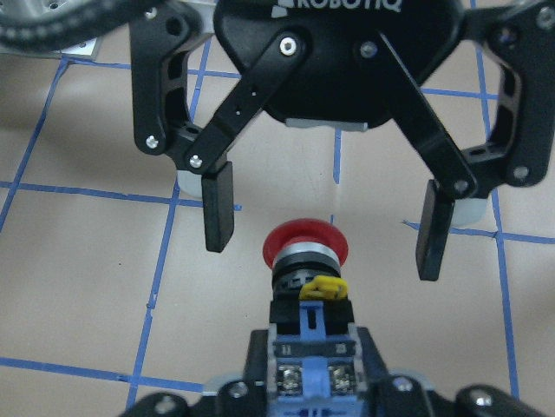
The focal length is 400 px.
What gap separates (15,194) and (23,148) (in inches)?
3.07

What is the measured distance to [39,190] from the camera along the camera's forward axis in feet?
1.998

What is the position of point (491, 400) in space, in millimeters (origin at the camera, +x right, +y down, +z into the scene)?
(54, 49, 103)

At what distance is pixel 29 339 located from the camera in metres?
0.529

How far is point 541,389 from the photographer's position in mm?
506

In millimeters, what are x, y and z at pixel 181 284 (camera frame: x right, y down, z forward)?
(-134, 105, 556)

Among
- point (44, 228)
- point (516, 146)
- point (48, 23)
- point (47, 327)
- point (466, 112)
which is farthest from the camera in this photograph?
point (466, 112)

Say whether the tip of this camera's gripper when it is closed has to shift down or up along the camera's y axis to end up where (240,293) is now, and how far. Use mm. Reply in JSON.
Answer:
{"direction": "down", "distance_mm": 58}

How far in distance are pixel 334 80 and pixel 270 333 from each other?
0.093 meters

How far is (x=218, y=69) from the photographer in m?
0.694

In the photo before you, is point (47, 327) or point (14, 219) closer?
point (47, 327)

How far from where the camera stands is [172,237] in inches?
22.89

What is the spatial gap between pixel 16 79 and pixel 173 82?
686 mm

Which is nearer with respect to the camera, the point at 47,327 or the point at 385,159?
the point at 47,327

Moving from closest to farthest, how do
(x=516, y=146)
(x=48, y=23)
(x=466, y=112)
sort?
(x=48, y=23)
(x=516, y=146)
(x=466, y=112)

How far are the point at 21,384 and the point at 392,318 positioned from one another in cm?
48.6

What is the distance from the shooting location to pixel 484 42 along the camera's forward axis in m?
0.131

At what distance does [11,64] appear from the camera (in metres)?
0.698

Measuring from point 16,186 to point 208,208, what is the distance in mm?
572

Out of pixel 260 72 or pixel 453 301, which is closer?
pixel 260 72

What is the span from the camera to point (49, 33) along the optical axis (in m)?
0.117

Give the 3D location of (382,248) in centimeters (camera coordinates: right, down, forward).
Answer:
(14.8, 5.7, 57.5)

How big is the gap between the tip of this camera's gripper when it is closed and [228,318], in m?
0.397

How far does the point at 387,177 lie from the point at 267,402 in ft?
1.786

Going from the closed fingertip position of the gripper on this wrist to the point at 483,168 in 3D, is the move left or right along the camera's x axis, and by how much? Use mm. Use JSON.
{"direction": "right", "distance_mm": 64}

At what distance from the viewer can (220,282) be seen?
557 mm

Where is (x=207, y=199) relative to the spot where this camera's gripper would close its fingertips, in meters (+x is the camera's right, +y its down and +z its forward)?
(-0.043, -0.062, 0.014)
